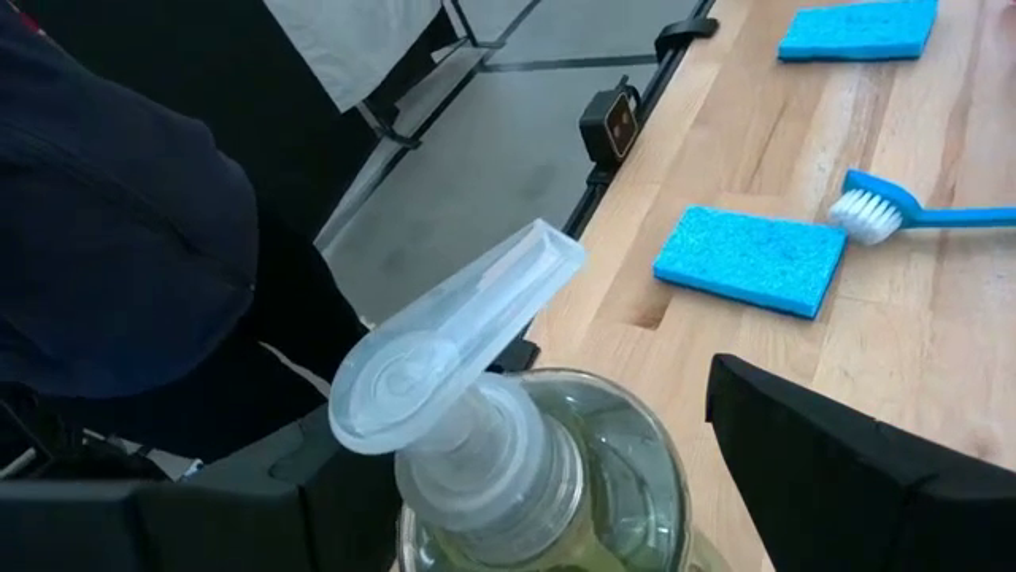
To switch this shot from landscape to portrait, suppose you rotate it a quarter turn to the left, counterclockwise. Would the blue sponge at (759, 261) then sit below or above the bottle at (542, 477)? above
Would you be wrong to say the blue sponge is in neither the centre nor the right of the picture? yes
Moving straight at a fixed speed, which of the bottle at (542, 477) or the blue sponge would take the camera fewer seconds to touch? the bottle
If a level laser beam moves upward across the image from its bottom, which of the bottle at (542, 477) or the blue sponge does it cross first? the bottle
